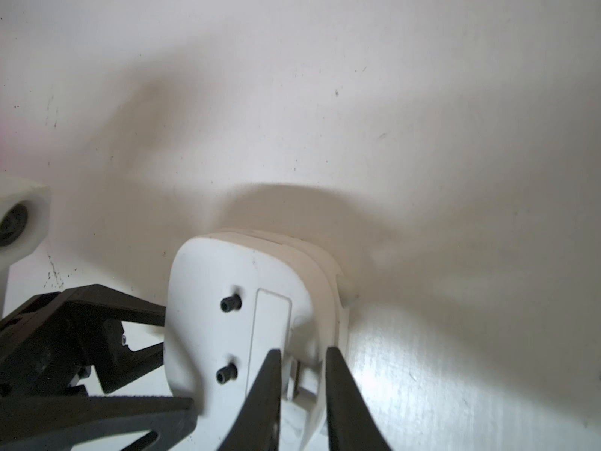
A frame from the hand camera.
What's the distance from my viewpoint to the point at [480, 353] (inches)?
About 4.1 inches.
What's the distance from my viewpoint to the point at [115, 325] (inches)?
About 6.4 inches.
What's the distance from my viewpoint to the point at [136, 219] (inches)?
About 7.8 inches.
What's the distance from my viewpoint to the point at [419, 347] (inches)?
About 4.5 inches.
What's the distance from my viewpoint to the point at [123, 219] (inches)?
About 8.2 inches.
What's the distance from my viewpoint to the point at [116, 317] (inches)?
About 6.0 inches.
